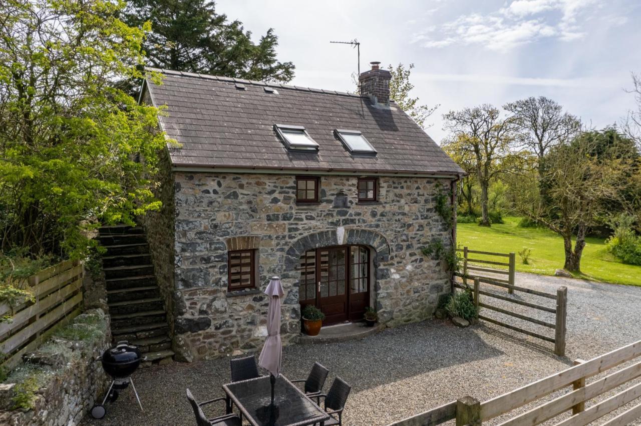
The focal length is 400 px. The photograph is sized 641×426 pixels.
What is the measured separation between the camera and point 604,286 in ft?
53.7

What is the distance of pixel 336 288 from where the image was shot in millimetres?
10859

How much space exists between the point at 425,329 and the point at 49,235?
9143 mm

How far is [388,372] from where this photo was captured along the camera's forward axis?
830 cm

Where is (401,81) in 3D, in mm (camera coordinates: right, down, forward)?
(5496, -8968, 27312)

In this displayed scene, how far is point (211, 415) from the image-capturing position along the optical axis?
6504 mm

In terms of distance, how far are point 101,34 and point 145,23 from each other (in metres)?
0.81

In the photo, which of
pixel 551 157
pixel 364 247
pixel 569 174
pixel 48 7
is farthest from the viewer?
pixel 551 157

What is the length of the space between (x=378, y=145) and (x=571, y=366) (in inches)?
277

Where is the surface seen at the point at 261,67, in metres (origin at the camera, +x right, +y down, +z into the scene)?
(-3.73, -9.21, 25.45)

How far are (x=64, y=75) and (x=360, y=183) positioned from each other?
676 cm

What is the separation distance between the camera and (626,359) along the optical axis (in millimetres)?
5520

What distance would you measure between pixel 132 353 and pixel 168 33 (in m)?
20.8

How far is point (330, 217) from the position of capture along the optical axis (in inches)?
393

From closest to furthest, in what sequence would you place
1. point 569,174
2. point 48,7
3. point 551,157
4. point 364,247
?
point 48,7, point 364,247, point 569,174, point 551,157

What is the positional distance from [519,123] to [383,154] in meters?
28.1

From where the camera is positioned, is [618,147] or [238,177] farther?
[618,147]

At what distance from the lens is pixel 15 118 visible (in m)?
6.80

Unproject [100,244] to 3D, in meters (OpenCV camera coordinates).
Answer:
(-6.12, 0.89, 11.20)

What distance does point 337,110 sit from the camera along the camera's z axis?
12492 millimetres

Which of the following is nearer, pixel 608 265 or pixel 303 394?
pixel 303 394

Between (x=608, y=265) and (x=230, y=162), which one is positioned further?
(x=608, y=265)

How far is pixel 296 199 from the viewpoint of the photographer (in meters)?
9.67
